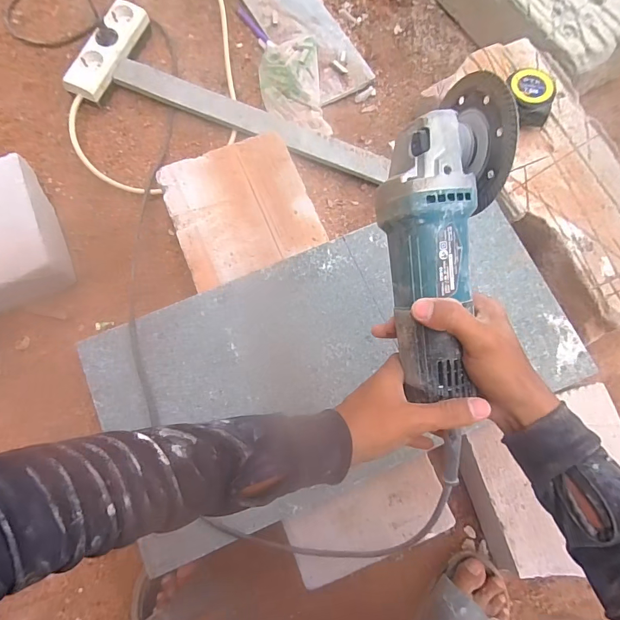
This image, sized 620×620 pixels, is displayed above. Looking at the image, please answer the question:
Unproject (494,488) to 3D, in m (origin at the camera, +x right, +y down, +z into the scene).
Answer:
(0.228, 0.222, 0.473)

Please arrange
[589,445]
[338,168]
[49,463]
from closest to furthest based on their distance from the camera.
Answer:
[49,463]
[589,445]
[338,168]

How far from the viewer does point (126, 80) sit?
714 mm

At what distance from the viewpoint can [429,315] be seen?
0.953 feet

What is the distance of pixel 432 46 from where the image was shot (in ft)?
2.554

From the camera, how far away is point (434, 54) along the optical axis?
773 millimetres

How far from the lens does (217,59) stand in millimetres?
772

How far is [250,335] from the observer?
0.512 metres

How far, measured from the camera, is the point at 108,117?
0.715 metres

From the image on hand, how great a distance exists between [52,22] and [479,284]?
0.880 m

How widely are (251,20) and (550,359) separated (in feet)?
2.604

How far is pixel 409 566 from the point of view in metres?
0.521

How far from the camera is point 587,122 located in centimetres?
62.2

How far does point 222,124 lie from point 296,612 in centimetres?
77.0

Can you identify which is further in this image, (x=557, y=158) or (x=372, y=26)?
(x=372, y=26)

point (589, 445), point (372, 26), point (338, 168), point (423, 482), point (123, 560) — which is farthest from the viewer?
point (372, 26)

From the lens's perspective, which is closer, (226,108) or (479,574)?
(479,574)

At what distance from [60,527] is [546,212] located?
2.097 ft

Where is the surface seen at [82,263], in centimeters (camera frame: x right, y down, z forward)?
(-35.8, -7.0, 62.8)

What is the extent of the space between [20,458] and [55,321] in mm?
482

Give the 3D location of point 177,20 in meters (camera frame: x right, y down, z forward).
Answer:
(-0.250, -0.540, 0.787)

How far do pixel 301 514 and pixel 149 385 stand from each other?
0.804 ft

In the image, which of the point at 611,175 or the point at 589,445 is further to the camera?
the point at 611,175
